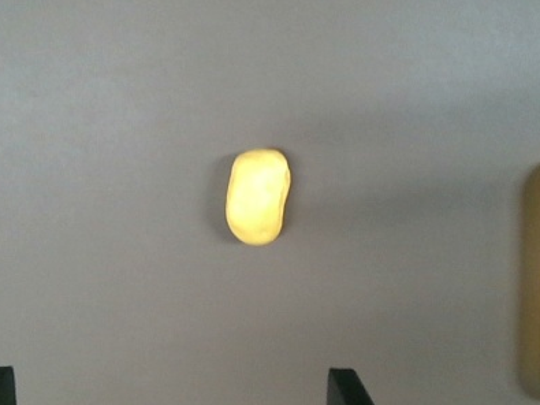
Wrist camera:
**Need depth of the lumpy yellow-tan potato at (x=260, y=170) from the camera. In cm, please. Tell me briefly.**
Relative to the camera, the lumpy yellow-tan potato at (x=260, y=170) sits at a depth of 49.2cm.

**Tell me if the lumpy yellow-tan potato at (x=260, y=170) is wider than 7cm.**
no

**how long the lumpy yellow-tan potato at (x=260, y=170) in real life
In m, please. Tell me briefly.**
The length of the lumpy yellow-tan potato at (x=260, y=170) is about 0.092m.

